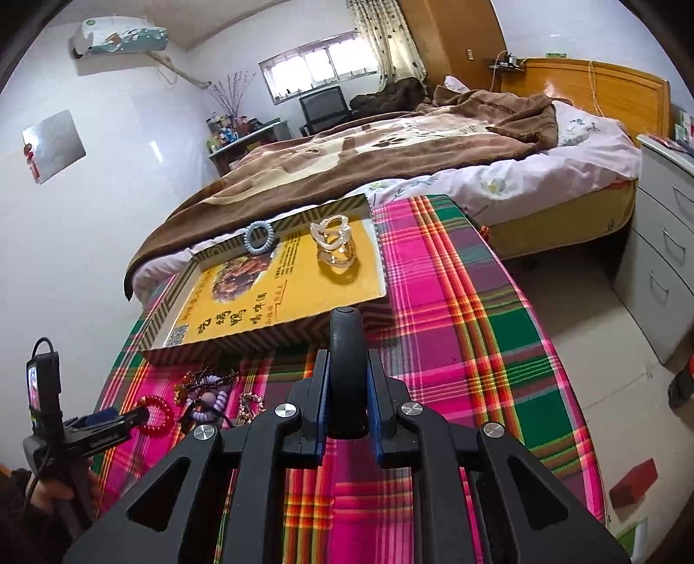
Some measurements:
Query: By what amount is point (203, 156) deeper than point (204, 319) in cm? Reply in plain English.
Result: Point (203, 156) is more remote from the camera than point (204, 319) by 171 cm.
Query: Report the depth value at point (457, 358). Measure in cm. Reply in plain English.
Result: The depth of point (457, 358) is 18 cm.
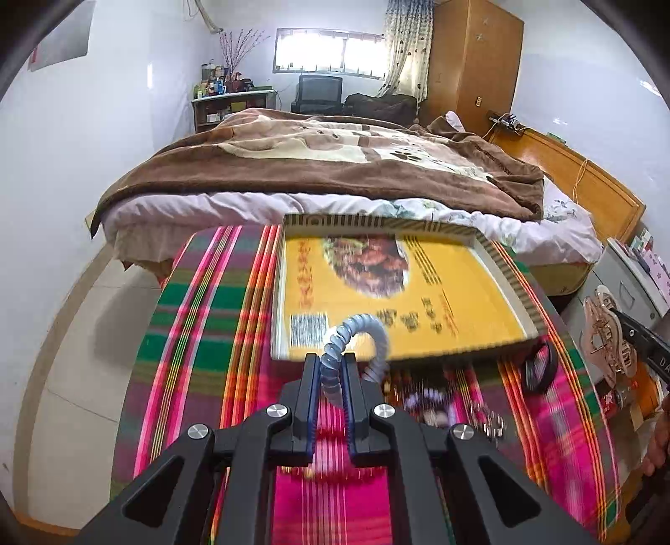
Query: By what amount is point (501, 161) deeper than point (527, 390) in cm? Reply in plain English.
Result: Point (501, 161) is more remote from the camera than point (527, 390) by 89 cm.
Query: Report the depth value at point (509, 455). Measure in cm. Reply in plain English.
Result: The depth of point (509, 455) is 17 cm.
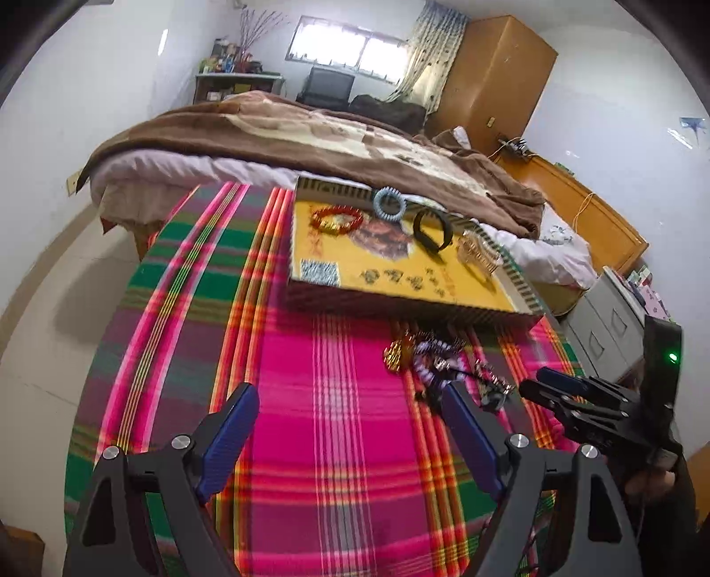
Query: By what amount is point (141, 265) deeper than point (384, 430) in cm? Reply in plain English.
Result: Point (141, 265) is more remote from the camera than point (384, 430) by 3 cm.
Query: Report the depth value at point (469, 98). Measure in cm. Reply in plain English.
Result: The depth of point (469, 98) is 154 cm.
